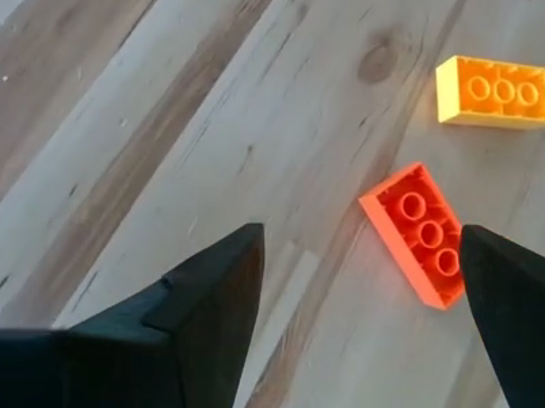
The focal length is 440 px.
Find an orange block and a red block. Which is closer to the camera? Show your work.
Orange block: at (496, 91), depth ≈ 24.3 cm
Red block: at (425, 233), depth ≈ 21.8 cm
Comparison: 21.8 < 24.3
Closer: red block
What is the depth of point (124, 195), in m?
0.193
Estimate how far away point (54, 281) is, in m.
0.181
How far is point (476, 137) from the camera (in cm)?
25.5
